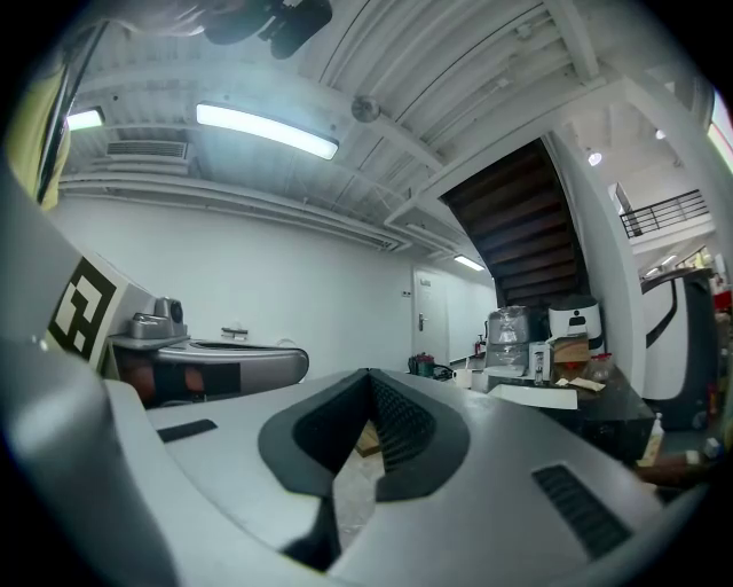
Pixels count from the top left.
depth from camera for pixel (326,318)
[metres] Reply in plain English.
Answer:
The range from the camera to pixel (326,318) is 2.34m.
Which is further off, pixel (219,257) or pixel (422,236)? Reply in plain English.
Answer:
Of pixel (219,257) and pixel (422,236), the more remote from the camera is pixel (422,236).
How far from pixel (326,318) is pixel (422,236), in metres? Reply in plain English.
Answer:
Measured in 3D, the distance from pixel (422,236) to pixel (326,318) is 1.96m.
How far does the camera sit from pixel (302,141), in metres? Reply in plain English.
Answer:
Pixel (302,141) appears at a camera distance of 1.11m.
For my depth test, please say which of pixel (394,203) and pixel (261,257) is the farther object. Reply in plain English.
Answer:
Depth comparison of pixel (394,203) and pixel (261,257): the farther is pixel (394,203).
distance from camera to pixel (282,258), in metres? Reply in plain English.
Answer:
Pixel (282,258) is at a depth of 2.17m.
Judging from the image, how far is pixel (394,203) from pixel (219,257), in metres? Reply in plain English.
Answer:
distance from pixel (394,203) to pixel (219,257) is roughly 2.47m
